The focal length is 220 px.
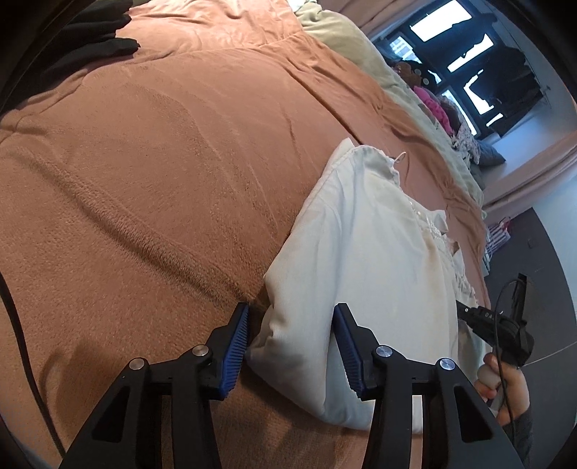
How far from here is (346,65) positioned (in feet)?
1.78

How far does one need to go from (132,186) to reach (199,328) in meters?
0.09

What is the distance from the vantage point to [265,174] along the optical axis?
0.540 ft

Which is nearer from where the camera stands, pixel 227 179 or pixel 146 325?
pixel 146 325

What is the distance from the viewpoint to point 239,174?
5.81 inches

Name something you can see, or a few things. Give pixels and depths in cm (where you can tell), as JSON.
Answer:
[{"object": "cream garment", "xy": [364, 259]}, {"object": "rust bedspread", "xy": [150, 172], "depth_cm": 10.6}]

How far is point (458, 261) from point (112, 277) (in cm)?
54.8

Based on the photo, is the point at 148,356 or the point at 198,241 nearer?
the point at 148,356

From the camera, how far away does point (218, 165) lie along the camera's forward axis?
139 mm

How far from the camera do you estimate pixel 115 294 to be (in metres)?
0.07

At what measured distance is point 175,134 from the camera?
0.415 feet

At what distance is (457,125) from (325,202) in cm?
187.9

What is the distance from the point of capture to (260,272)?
126 mm

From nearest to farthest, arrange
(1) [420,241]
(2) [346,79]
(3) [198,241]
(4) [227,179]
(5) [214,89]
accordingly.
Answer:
1. (3) [198,241]
2. (4) [227,179]
3. (5) [214,89]
4. (1) [420,241]
5. (2) [346,79]

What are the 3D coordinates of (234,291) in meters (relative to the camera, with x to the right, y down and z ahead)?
(-0.029, 0.022, 0.111)

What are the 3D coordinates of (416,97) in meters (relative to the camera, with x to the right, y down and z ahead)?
(0.888, -1.063, 1.086)

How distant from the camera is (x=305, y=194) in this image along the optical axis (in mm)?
182
